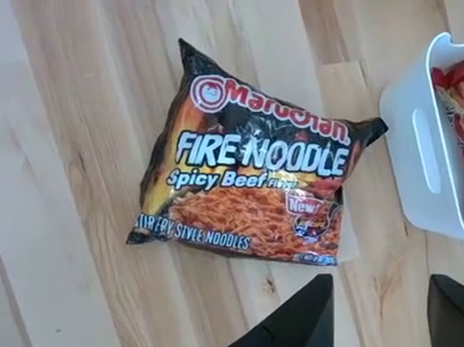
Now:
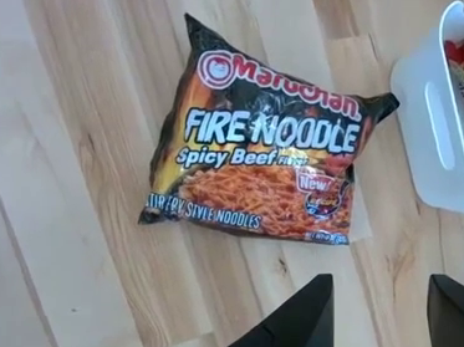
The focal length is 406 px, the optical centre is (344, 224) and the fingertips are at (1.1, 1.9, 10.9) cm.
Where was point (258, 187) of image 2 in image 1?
[247, 209]
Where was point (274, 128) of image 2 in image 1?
[264, 152]
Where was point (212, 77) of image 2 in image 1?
[204, 101]
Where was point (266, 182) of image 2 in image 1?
[256, 204]
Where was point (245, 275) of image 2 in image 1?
[233, 295]
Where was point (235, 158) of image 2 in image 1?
[226, 180]
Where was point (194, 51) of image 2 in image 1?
[187, 75]
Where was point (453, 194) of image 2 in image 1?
[439, 216]
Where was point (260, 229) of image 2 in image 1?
[249, 250]
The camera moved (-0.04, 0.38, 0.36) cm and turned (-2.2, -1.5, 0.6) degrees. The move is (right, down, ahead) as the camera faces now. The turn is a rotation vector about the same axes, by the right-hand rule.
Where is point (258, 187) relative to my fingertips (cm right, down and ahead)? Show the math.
In image 1: (247, 209)
Lens distortion: small
Corrected for the turn = (247, 209) rotated by (2.2, 1.5, -0.6) degrees = (258, 194)
Shift in y = 194 - 187 = 7 px, too small to triangulate
Estimated depth ≈ 24.0 cm
Right of the camera = (x - centre x) * depth / focal length = (258 - 344) * 24.0 / 406 = -5.1 cm
Down from the camera = (y - centre y) * depth / focal length = (187 - 224) * 24.0 / 406 = -2.2 cm
From the fingertips = (right, down, depth) - fingertips = (-5.1, -2.2, 24.0) - (1.1, 1.9, 10.9) = (-6.2, -4.1, 13.1) cm
Between the fingers? no
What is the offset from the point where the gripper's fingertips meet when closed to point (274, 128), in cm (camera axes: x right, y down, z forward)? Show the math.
In image 1: (264, 152)
Lens distortion: small
Corrected for the turn = (264, 152) rotated by (2.2, 1.5, -0.6) degrees = (274, 137)
Shift in y = 137 - 128 = 9 px, too small to triangulate
Estimated depth ≈ 23.6 cm
Right of the camera = (x - centre x) * depth / focal length = (274 - 344) * 23.6 / 406 = -4.1 cm
Down from the camera = (y - centre y) * depth / focal length = (128 - 224) * 23.6 / 406 = -5.6 cm
From the fingertips = (right, down, depth) - fingertips = (-4.1, -5.6, 23.6) - (1.1, 1.9, 10.9) = (-5.2, -7.5, 12.7) cm
Between the fingers? no
